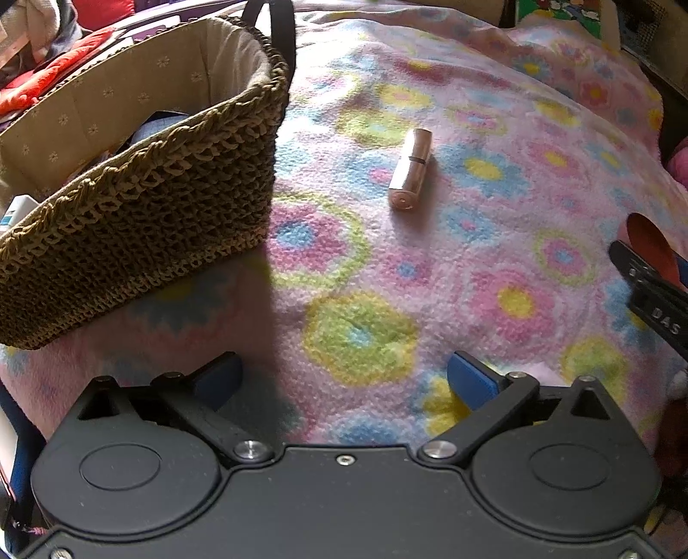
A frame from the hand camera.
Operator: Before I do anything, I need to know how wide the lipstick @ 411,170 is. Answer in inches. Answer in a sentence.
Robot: The lipstick @ 411,170 has a width of 0.8 inches.
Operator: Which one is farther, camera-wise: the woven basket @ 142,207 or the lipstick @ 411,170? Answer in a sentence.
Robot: Out of the woven basket @ 142,207 and the lipstick @ 411,170, the one further from the camera is the lipstick.
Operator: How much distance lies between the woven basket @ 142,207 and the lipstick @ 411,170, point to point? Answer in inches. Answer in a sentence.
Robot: The distance of the woven basket @ 142,207 from the lipstick @ 411,170 is about 6.0 inches.
